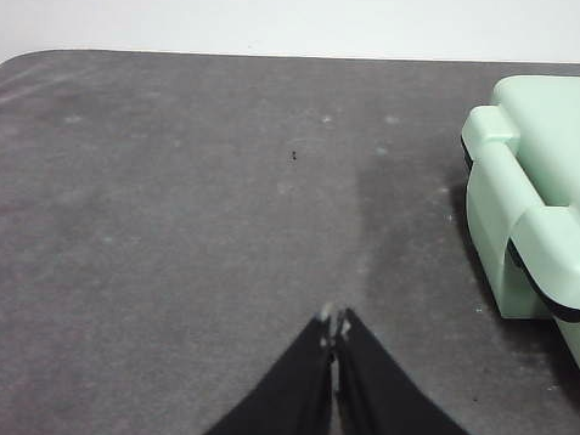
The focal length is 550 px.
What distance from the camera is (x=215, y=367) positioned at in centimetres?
28.0

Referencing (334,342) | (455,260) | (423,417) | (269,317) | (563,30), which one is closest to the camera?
(423,417)

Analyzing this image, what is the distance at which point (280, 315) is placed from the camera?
12.14 inches

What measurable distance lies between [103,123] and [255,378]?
340 millimetres

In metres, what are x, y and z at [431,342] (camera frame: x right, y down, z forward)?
(0.075, 0.066, 0.290)

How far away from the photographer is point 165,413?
0.258 metres

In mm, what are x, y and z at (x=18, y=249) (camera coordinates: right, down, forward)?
(-168, 20, 363)

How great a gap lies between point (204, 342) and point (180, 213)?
0.127 metres

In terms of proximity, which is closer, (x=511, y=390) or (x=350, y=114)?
(x=511, y=390)

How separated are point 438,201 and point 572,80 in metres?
0.125

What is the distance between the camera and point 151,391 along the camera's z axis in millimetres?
269

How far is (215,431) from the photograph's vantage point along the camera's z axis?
0.078 m

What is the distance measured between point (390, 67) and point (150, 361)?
0.503 m

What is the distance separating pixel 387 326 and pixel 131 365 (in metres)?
0.132

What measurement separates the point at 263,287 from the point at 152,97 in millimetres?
328

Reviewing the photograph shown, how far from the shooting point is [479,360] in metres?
0.278

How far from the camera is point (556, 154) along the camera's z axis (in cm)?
28.2

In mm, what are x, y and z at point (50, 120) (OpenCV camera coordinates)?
(-221, -90, 532)

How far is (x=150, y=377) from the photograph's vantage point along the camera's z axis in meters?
0.276

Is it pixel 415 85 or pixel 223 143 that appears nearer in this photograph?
pixel 223 143

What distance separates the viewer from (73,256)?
356mm

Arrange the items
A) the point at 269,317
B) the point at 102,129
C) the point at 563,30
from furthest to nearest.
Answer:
the point at 563,30 → the point at 102,129 → the point at 269,317

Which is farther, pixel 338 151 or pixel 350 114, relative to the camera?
pixel 350 114
